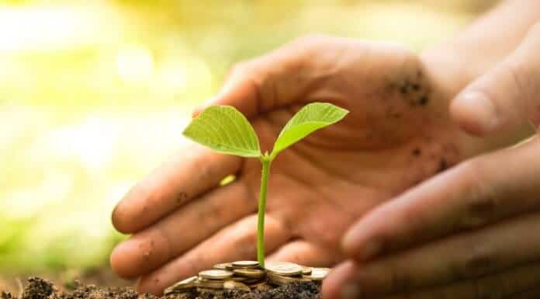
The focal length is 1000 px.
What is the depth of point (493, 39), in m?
0.656
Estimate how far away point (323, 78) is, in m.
0.565
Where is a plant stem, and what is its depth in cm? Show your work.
Location: (261, 210)
Endpoints: (259, 265), (265, 156)
Size in the image = √((265 − 259)² + (265 − 156)²) = 109 px
Physical size ≈ 5.0 cm
Distance = focal length × physical size / size in the image = 1000 × 5.0 / 109 = 45.9 cm
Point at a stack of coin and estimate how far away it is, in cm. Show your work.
Location: (248, 276)
Endpoints: (166, 289), (329, 270)
Size in the image = √((329 − 166)² + (289 − 270)²) = 164 px
Physical size ≈ 7.5 cm
Distance = focal length × physical size / size in the image = 1000 × 7.5 / 164 = 45.7 cm
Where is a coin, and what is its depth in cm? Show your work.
Location: (285, 279)
Endpoints: (268, 279), (310, 280)
Size in the image = √((310 − 268)² + (280 − 279)²) = 42 px
Physical size ≈ 1.9 cm
Distance = focal length × physical size / size in the image = 1000 × 1.9 / 42 = 45.2 cm
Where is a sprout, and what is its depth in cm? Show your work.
Location: (247, 143)
Endpoints: (185, 135), (347, 112)
Size in the image = √((347 − 185)² + (135 − 112)²) = 164 px
Physical size ≈ 7.2 cm
Distance = focal length × physical size / size in the image = 1000 × 7.2 / 164 = 43.9 cm
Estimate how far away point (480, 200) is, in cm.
41.6
